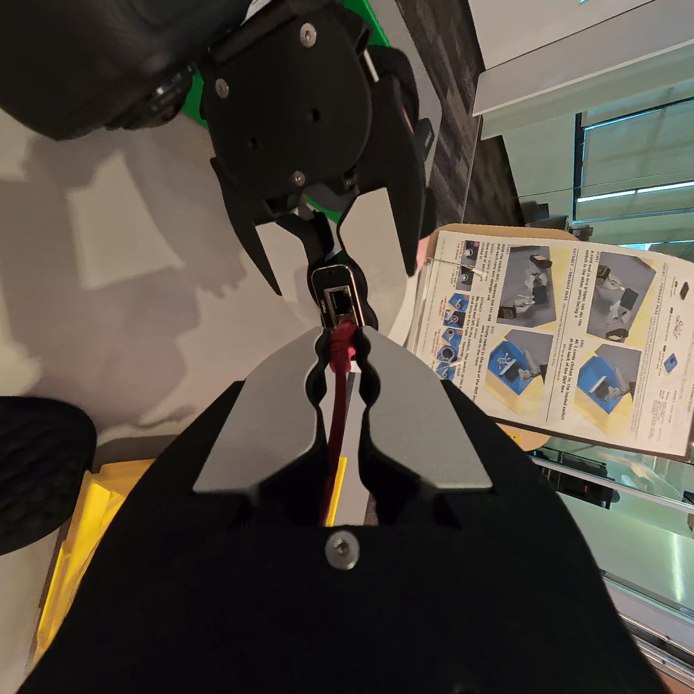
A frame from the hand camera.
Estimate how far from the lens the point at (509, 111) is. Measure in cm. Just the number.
290
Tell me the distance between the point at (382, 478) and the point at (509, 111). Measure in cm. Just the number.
403
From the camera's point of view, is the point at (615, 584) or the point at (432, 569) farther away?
point at (615, 584)
